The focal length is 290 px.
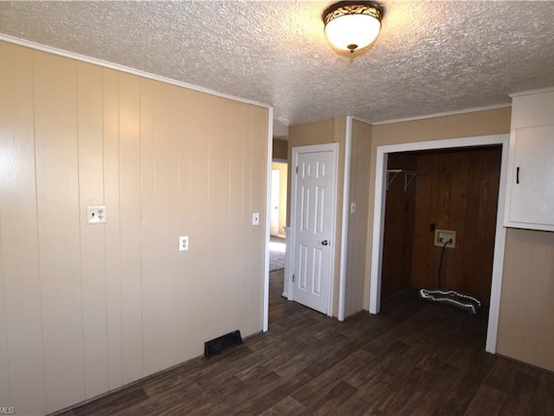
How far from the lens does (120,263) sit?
7.23 ft

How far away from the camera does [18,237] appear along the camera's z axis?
1.82 m

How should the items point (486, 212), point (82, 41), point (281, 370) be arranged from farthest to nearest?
point (486, 212)
point (281, 370)
point (82, 41)

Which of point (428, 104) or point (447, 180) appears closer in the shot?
point (428, 104)

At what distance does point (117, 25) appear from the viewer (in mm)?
1563

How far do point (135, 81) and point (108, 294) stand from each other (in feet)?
5.26

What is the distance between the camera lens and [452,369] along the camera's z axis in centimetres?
254

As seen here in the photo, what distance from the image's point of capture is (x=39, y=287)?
1.90m

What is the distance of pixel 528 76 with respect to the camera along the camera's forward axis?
202cm

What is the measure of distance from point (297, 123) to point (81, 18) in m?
2.62

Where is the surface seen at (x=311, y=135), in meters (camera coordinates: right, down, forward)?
(0.45, -0.93, 3.71)

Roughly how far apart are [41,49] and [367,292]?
389 centimetres

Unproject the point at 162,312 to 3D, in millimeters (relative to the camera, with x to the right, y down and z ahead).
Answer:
(-957, 871, 2433)

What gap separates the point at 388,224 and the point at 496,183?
1.54m

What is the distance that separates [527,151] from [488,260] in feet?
7.34

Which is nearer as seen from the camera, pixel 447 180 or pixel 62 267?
pixel 62 267

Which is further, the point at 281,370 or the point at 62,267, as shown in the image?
the point at 281,370

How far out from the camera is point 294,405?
2.11 m

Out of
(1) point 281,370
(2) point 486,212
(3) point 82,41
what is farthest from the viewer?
(2) point 486,212

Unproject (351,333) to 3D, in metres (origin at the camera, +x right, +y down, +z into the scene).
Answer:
(0.84, 1.40, 3.18)

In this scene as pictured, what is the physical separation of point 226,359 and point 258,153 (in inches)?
79.2

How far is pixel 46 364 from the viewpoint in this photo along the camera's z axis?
1957 millimetres

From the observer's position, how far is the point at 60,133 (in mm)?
1920
